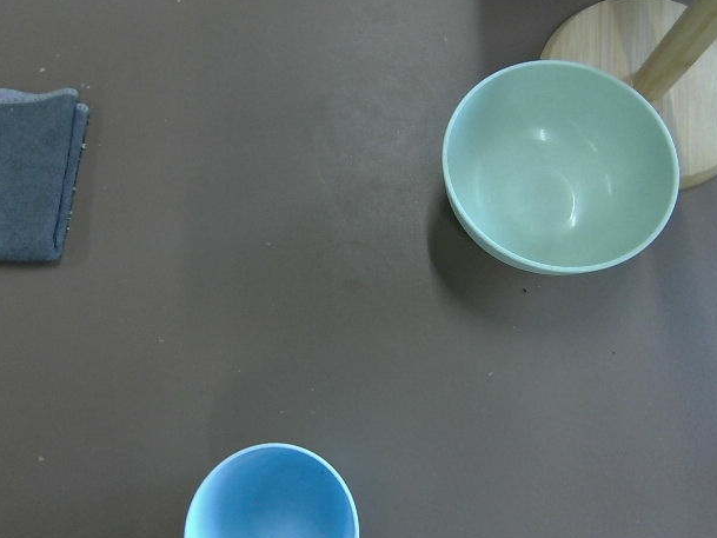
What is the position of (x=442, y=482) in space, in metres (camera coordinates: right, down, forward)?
(0.049, 0.126, 0.323)

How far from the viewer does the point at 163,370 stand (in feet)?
1.124

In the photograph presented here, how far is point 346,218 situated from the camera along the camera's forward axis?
368mm

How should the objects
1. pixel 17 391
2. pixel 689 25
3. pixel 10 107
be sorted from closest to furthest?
1. pixel 689 25
2. pixel 17 391
3. pixel 10 107

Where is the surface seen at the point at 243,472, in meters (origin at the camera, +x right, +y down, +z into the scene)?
(-0.059, 0.105, 0.281)

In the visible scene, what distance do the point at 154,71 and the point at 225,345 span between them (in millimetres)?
213

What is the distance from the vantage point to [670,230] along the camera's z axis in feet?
1.190

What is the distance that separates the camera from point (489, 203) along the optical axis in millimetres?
360

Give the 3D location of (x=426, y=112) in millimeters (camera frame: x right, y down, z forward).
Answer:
(49, -112, 389)

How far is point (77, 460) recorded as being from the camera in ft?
1.078

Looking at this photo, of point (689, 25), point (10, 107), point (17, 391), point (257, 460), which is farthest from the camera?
point (10, 107)

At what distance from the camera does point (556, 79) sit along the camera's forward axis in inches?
13.28

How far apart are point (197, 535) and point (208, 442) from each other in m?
0.086

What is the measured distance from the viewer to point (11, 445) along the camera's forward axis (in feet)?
1.088

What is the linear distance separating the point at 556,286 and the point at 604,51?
0.573 ft

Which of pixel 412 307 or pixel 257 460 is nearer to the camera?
pixel 257 460

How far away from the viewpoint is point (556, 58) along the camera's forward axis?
38.5 cm

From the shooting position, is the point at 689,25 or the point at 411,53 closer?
the point at 689,25

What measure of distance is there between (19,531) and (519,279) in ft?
1.118

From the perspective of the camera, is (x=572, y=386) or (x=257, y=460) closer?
(x=257, y=460)

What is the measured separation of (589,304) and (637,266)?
4.2 centimetres

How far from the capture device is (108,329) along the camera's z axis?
0.350 metres

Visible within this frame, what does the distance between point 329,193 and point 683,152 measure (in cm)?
23.9
